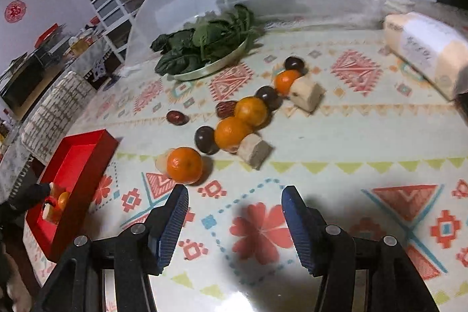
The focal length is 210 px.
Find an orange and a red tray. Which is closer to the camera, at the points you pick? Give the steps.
Orange: pixel (184, 162), depth ≈ 18.3 cm
Red tray: pixel (82, 157), depth ≈ 33.3 cm
Depths: 18.3 < 33.3
Closer: orange
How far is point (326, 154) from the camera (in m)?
0.170
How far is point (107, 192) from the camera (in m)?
0.242
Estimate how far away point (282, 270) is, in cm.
12.3
